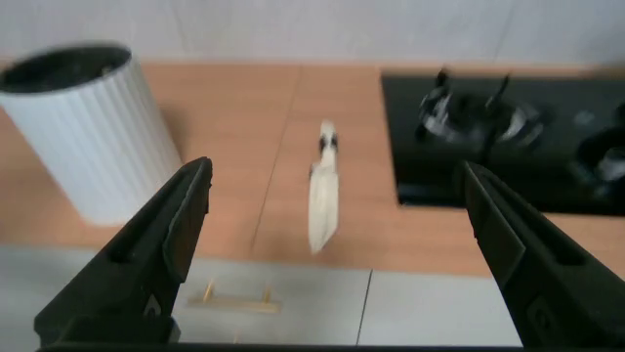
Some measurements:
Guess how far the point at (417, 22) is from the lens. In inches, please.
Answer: Its depth is about 31.4 inches.
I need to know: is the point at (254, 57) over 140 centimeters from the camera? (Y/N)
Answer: N
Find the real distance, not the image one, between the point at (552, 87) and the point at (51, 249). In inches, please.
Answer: My estimate is 37.8 inches.
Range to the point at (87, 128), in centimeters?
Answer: Depth: 35.1 centimeters.
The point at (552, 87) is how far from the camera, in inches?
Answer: Estimated at 26.0 inches.
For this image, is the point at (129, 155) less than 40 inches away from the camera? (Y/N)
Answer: Y
